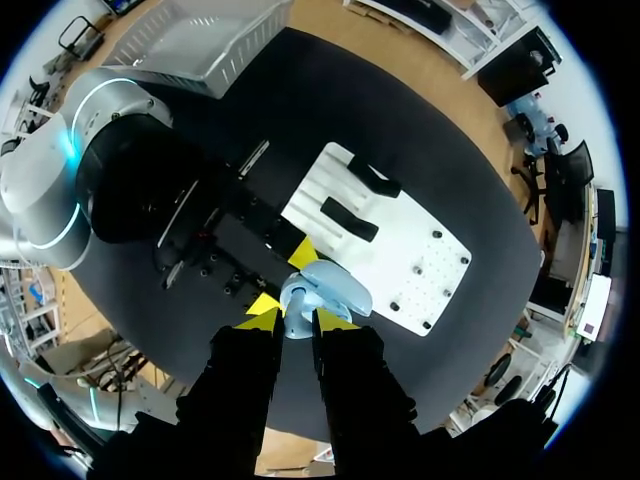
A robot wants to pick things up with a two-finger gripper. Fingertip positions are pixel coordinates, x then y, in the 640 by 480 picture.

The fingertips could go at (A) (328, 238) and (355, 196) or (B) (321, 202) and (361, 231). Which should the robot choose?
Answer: A

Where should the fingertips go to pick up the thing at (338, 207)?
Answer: [[335, 234], [354, 205]]

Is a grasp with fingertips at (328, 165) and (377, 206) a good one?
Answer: No

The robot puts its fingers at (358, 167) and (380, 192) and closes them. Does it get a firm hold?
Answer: No

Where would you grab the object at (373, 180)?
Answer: [[361, 193], [377, 167]]

